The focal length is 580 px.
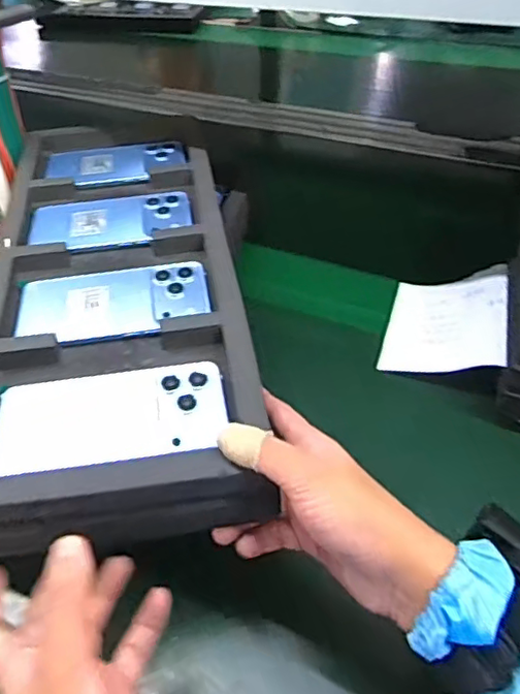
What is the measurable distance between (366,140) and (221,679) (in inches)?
29.01

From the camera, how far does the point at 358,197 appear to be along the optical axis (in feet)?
3.168

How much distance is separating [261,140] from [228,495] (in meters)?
0.758

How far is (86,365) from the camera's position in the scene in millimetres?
456

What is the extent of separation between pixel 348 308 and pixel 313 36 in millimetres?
818

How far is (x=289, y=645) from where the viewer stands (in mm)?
489

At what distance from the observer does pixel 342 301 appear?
0.692m

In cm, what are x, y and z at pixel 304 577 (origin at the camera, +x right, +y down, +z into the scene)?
(2.7, 15.7, 49.6)

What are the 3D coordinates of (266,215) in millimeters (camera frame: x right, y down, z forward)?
(11, -247, 1056)

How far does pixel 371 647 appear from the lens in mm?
483

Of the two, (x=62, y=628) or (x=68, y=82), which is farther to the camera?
(x=68, y=82)

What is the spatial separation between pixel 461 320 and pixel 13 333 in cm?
42.8

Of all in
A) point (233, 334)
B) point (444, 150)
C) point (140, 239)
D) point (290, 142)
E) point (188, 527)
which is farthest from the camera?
point (290, 142)

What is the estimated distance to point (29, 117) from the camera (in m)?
1.149

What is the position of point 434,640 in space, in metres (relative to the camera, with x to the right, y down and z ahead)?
(0.083, 0.138, 0.361)

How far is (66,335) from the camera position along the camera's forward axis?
0.463 meters

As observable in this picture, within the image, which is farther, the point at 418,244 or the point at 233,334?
the point at 418,244

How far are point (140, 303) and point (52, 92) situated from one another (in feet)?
2.890

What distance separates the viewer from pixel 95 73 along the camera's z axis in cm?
204.3

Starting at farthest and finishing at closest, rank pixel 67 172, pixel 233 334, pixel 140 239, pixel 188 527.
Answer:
pixel 67 172
pixel 140 239
pixel 233 334
pixel 188 527

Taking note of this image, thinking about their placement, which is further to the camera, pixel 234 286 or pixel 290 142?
pixel 290 142

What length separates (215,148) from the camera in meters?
1.041

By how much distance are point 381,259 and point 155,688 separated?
69.3cm
